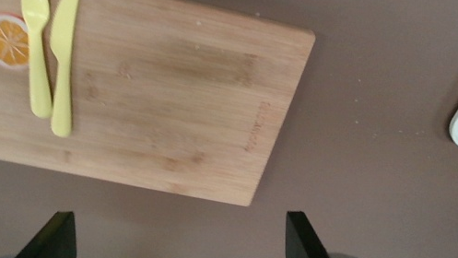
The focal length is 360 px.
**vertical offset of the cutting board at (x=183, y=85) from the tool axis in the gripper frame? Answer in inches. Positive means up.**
1.7

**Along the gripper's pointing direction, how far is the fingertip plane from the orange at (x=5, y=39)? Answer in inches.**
7.7

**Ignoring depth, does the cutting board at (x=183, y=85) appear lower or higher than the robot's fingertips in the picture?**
higher

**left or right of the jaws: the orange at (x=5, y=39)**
left

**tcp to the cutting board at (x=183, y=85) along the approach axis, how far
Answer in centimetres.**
21.6

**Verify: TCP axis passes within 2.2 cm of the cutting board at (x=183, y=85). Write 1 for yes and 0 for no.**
0

